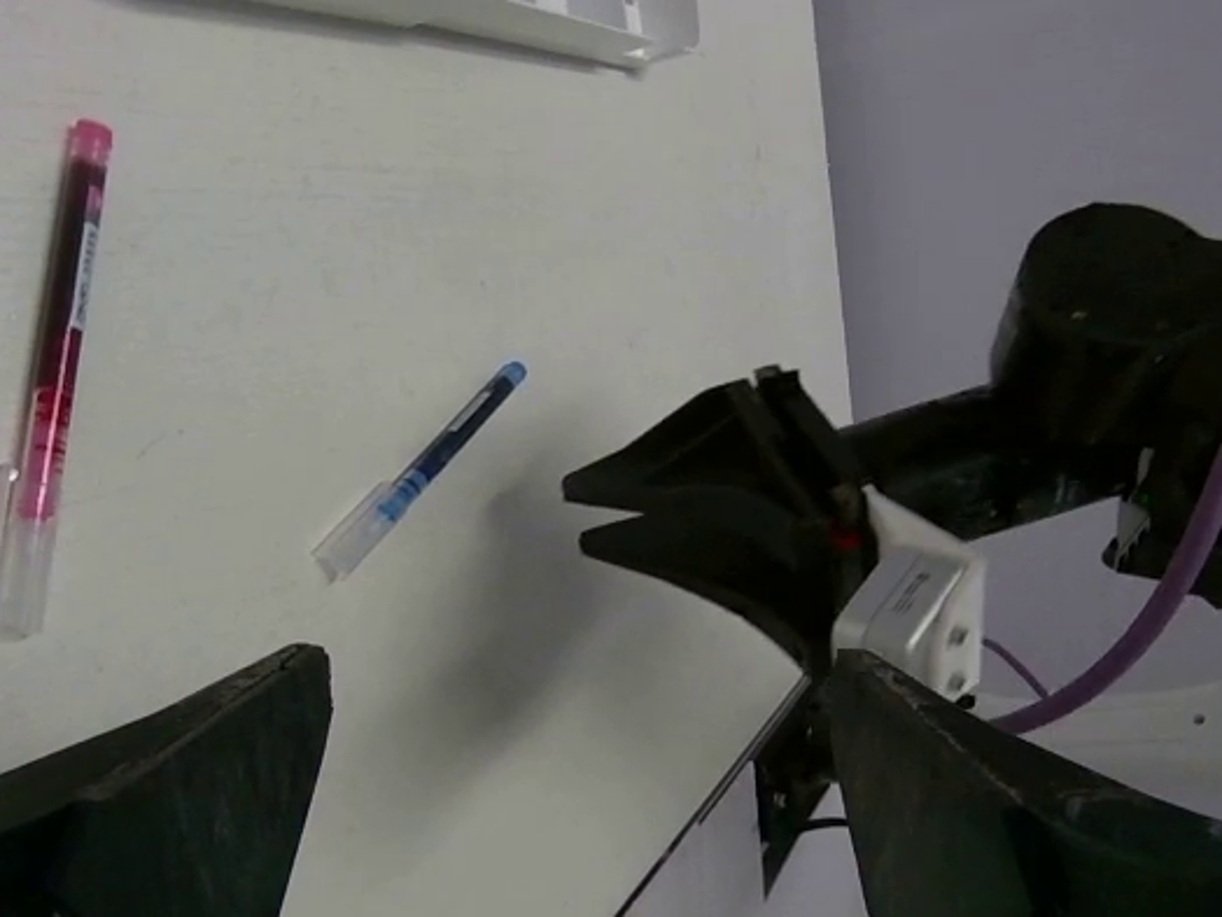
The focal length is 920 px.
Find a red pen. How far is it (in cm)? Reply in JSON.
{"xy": [26, 486], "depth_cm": 23.9}
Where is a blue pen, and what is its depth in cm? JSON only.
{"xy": [383, 507], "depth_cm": 35.1}
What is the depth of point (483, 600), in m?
0.409
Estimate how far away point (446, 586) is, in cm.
38.7
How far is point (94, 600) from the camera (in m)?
0.260
